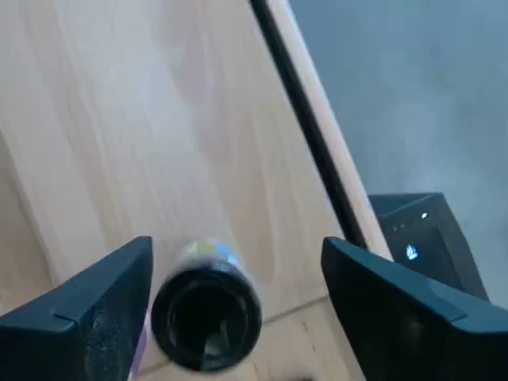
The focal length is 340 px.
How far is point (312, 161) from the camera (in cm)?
24.5
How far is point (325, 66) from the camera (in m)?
1.099
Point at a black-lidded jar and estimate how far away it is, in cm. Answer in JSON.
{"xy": [206, 311], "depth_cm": 13.6}
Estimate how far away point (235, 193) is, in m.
0.242
